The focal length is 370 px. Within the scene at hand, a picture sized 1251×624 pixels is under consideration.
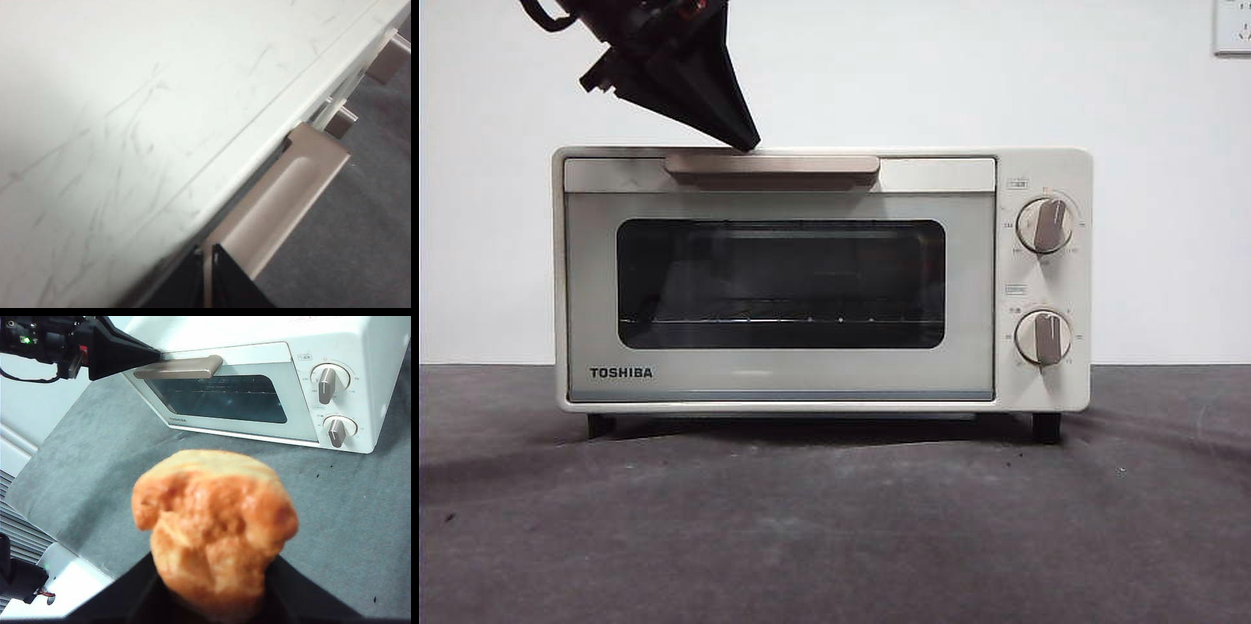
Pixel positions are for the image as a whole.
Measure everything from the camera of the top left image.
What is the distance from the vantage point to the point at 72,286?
0.11m

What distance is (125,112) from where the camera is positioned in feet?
0.48

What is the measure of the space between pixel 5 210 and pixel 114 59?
0.242 ft

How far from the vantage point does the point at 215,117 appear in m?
0.15

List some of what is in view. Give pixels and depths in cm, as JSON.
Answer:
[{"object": "handle", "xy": [293, 192], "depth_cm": 15.1}]

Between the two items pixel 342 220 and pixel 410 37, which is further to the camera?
pixel 410 37

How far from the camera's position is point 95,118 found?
144mm

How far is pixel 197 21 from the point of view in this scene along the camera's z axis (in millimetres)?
174

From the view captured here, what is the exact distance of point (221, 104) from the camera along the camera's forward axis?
0.15m

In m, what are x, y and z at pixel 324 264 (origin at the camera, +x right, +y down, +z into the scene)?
(0.107, 0.100, 0.335)

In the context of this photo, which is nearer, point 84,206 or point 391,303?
point 84,206

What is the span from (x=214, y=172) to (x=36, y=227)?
6.2cm

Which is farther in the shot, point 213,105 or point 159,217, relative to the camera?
point 213,105

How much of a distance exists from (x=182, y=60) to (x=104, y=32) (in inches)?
1.44

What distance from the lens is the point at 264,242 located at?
0.457ft

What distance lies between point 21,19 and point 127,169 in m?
0.09

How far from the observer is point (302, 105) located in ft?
0.52

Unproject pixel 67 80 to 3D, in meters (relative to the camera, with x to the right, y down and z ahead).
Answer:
(-0.055, -0.029, 0.151)
